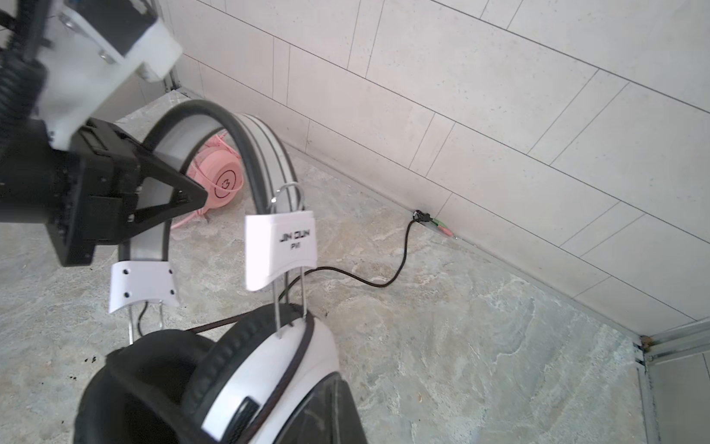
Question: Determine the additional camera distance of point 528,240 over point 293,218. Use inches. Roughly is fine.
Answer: 17 inches

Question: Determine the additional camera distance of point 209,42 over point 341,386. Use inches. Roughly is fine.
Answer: 21 inches

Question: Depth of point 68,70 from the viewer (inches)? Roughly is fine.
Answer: 6 inches

